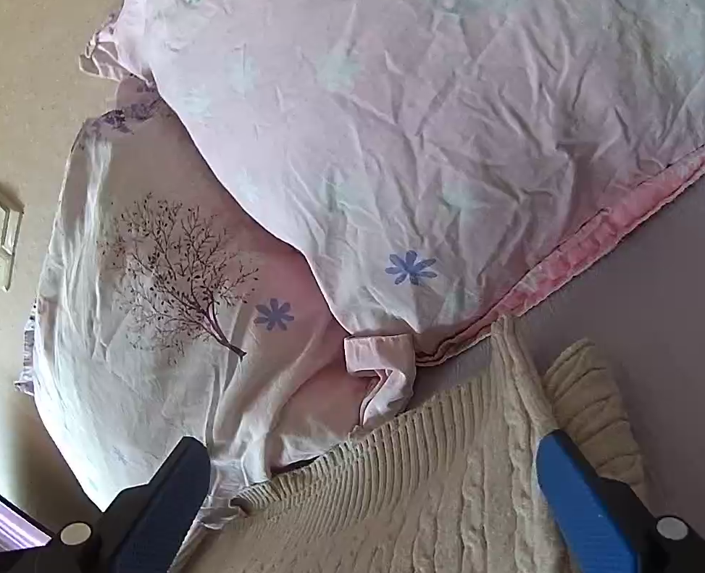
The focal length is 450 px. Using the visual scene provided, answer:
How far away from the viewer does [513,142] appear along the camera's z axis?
175mm

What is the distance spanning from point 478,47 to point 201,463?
17.4 centimetres

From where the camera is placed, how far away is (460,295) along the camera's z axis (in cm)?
23.8

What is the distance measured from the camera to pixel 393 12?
158mm

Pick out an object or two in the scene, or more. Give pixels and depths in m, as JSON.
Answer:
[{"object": "pillow", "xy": [448, 63], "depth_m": 0.163}]

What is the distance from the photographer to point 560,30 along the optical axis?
14.2cm

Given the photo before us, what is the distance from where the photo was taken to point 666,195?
186 millimetres

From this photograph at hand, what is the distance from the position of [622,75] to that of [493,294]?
0.137 meters

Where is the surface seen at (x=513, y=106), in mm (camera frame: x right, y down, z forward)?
(65, -76, 166)

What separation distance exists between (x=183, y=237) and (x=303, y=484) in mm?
202

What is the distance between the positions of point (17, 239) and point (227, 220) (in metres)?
0.410

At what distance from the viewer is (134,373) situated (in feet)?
1.094

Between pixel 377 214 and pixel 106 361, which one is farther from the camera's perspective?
pixel 106 361

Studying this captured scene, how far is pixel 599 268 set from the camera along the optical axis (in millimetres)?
208

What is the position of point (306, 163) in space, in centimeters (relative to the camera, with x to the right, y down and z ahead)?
(-2.3, -6.0, 21.3)

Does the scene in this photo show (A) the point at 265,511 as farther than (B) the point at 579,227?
Yes

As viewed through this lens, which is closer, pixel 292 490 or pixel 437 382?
pixel 437 382

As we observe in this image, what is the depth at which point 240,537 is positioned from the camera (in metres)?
0.343
